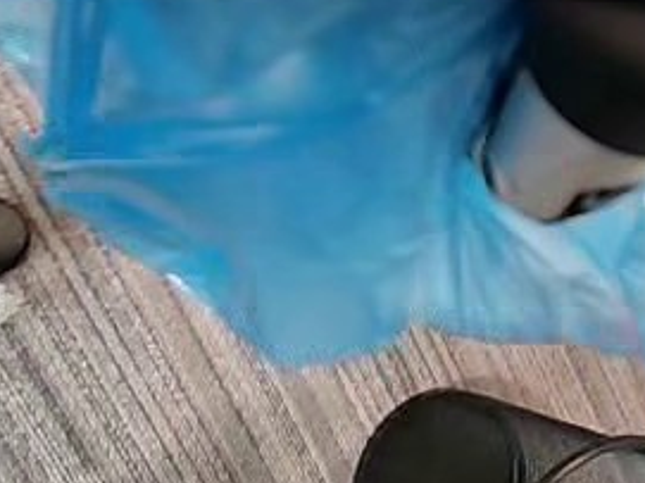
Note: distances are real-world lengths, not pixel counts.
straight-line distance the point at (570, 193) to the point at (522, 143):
12 mm
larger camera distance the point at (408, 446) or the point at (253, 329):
The point at (408, 446)
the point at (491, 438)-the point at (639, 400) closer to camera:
The point at (491, 438)
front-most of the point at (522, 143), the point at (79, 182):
The point at (522, 143)
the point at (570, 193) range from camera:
98 mm
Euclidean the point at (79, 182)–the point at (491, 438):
580 mm
